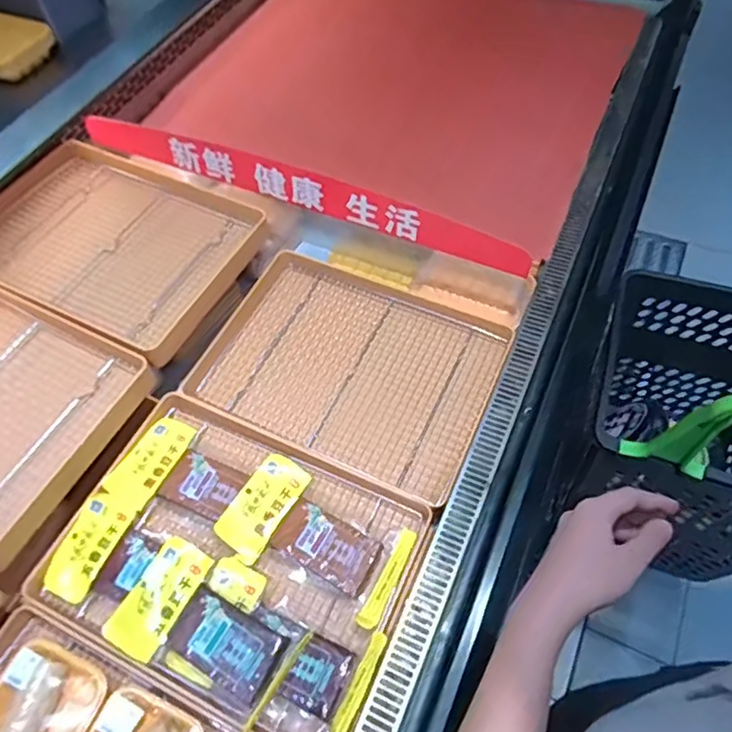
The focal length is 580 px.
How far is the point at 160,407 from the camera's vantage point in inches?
31.37

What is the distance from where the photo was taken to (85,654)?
2.120 feet

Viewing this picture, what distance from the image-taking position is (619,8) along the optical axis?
124.9 cm

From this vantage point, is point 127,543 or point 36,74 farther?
point 36,74

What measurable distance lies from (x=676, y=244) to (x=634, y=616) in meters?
1.126

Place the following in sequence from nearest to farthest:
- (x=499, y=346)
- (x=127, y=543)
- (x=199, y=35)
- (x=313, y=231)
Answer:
1. (x=127, y=543)
2. (x=499, y=346)
3. (x=313, y=231)
4. (x=199, y=35)

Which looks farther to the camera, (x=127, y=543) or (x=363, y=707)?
(x=127, y=543)

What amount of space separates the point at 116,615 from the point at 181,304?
1.387 ft

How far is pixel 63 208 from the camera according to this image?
3.073 ft

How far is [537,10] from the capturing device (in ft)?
4.327

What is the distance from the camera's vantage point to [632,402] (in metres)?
1.300

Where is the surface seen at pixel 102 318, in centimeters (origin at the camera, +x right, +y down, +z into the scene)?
(-36.9, -6.7, 81.4)

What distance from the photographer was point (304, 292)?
935 mm

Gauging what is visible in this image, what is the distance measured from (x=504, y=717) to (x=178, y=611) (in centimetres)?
42.3

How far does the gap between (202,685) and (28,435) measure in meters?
0.378

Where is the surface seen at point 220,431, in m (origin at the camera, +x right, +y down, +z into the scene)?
(-0.199, 0.090, 0.793)

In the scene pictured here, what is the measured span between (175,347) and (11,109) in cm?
43.5

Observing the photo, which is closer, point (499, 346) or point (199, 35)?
point (499, 346)

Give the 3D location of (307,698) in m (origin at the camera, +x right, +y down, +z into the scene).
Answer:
(-0.060, 0.346, 0.604)

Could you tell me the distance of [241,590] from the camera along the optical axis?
2.187ft

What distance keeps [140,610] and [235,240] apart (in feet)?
1.790

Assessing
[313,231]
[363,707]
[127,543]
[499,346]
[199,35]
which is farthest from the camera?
[199,35]

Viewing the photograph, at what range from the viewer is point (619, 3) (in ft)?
4.154
